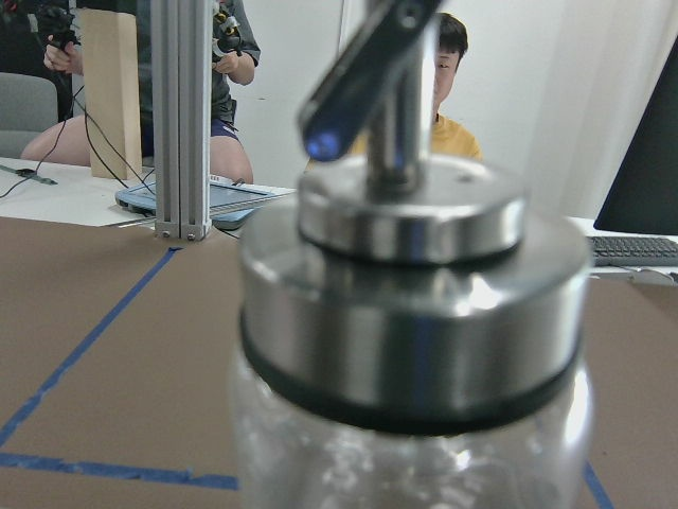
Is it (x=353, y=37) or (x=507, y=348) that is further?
(x=507, y=348)

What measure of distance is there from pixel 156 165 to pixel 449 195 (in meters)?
0.45

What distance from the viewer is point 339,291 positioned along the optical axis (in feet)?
0.79

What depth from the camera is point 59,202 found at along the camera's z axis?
105.5 cm

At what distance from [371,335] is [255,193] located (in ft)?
3.09

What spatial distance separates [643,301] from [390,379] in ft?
1.75

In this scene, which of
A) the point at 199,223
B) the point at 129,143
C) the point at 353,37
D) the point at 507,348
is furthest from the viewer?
the point at 129,143

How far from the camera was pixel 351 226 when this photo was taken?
0.26 meters

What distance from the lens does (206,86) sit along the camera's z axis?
0.58 metres

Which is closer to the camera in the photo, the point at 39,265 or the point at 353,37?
the point at 353,37

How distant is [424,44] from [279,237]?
140 mm

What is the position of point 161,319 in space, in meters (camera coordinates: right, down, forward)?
(-0.173, 0.065, 0.474)

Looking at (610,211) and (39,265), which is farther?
(610,211)

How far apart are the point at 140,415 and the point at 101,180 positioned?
1.04 m

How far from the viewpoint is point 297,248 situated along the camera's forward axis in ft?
0.92

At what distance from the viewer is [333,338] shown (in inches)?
9.38

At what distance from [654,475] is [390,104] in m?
0.32

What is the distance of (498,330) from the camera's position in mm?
261

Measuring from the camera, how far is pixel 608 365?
1.569 feet

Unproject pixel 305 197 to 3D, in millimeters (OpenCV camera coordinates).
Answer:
(-20, -32, 283)

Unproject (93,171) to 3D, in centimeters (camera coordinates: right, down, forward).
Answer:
(-63.3, -21.0, 125.8)

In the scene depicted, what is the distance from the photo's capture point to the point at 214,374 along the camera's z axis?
402 mm

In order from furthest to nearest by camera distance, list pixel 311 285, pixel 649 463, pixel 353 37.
pixel 649 463, pixel 311 285, pixel 353 37
